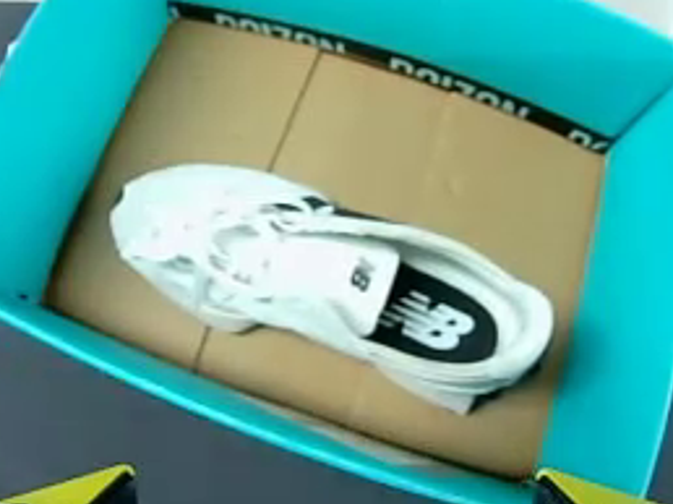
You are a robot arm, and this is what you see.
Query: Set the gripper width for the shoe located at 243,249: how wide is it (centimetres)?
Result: ~7.1 centimetres
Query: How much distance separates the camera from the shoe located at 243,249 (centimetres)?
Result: ~30.4 centimetres
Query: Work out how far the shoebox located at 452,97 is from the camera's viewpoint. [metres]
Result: ~0.418 metres
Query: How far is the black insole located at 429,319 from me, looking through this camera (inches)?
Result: ~13.4 inches
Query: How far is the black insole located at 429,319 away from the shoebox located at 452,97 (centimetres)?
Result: ~19.0 centimetres
